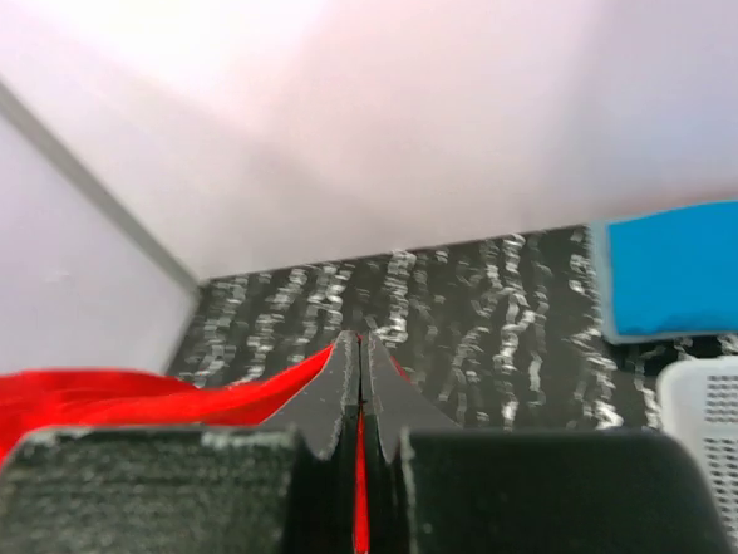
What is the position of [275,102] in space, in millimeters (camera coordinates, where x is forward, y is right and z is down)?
(760, -145, -270)

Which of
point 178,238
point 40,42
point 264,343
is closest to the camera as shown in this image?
point 40,42

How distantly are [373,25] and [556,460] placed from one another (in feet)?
2.297

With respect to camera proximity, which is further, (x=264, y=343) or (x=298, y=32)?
(x=264, y=343)

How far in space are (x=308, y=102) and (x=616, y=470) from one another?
2.556ft

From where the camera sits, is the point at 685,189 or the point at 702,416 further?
the point at 685,189

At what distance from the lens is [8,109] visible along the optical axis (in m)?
0.832

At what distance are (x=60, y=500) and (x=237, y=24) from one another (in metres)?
0.752

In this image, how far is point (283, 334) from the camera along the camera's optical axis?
0.965m

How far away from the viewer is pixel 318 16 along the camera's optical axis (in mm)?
646

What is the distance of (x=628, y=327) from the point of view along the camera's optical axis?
0.638 m

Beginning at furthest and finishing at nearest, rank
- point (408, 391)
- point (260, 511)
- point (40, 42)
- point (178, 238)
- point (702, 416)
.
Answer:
point (178, 238), point (40, 42), point (702, 416), point (408, 391), point (260, 511)

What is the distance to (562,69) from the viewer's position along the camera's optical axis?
0.649m

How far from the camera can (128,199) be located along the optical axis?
100.1 cm

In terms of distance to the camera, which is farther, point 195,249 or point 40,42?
point 195,249

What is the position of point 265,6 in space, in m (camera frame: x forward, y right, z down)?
(0.646, -0.137, -0.357)

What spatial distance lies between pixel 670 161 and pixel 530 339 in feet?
1.107

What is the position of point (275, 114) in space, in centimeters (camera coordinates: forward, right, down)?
(77.7, -14.8, -25.6)

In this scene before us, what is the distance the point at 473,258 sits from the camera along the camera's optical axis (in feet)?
2.952

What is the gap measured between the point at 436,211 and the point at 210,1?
18.88 inches

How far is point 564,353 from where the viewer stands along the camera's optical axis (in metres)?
0.714

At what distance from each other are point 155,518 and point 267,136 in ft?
2.744

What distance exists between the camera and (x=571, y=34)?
2.009 ft
